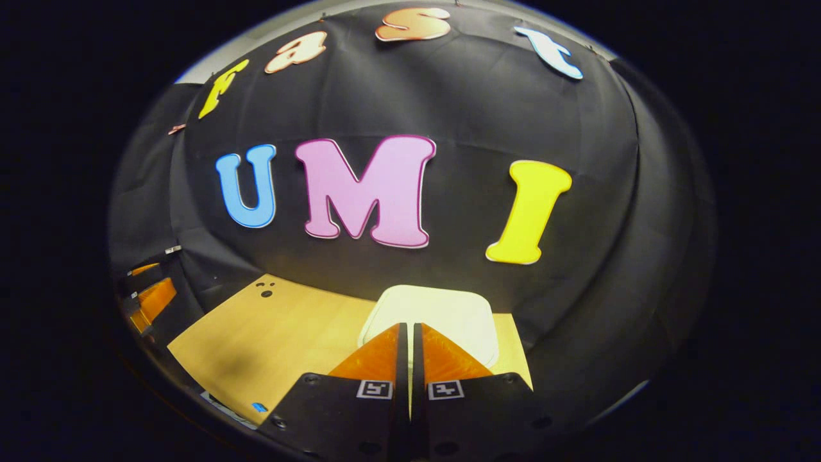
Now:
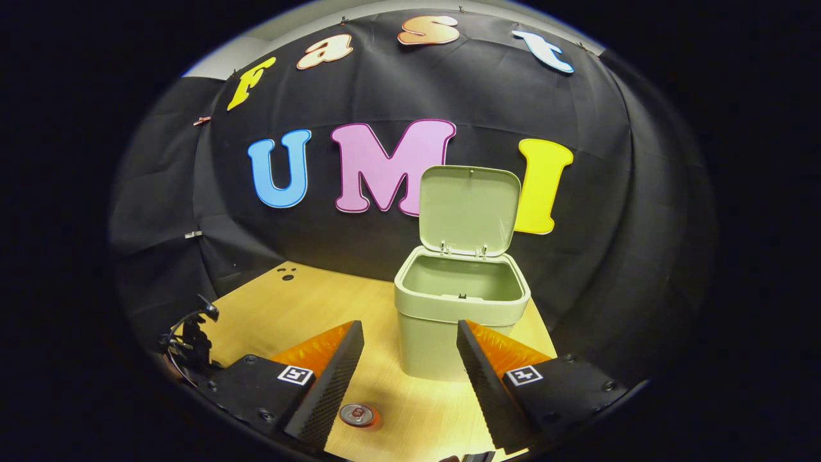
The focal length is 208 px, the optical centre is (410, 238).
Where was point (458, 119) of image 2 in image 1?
[440, 135]
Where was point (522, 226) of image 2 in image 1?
[505, 256]
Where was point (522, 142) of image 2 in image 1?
[514, 165]
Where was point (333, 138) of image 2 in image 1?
[297, 156]
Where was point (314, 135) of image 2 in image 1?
[279, 152]
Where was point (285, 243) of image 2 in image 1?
[262, 258]
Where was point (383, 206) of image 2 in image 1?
[354, 234]
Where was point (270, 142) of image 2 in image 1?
[236, 158]
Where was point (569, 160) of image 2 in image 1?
[567, 186]
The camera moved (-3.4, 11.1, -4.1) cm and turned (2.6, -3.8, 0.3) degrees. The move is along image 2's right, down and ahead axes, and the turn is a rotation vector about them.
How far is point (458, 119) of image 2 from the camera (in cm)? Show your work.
Match in image 1: (440, 135)
Lens distortion: too large to triangulate
Estimated depth ≈ 42.9 cm
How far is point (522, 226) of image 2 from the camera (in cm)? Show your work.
Match in image 1: (505, 256)
Lens distortion: too large to triangulate
Estimated depth ≈ 51.7 cm
